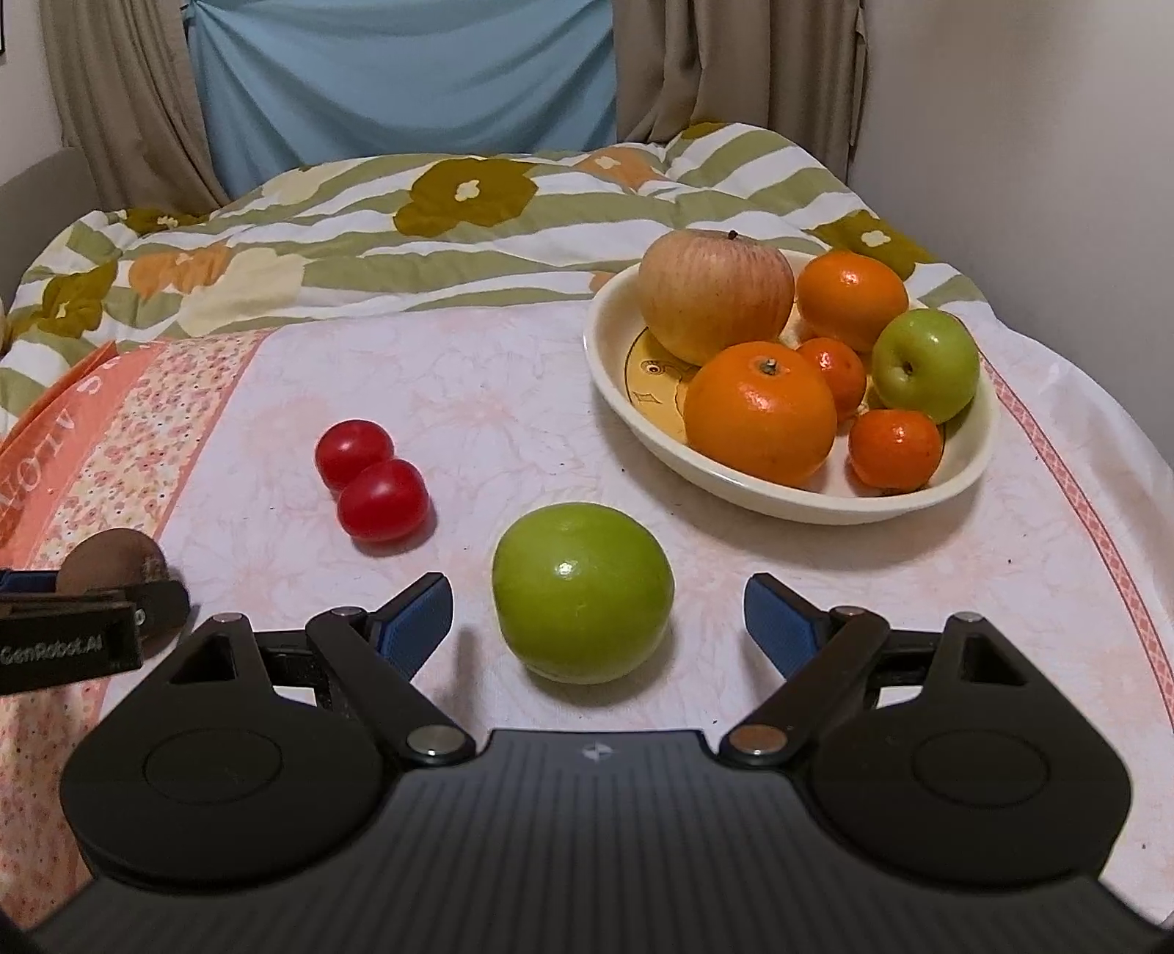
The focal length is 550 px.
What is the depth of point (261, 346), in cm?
29.4
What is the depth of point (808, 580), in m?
0.181
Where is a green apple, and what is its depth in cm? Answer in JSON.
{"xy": [580, 577], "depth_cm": 13.5}
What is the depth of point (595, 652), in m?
0.135
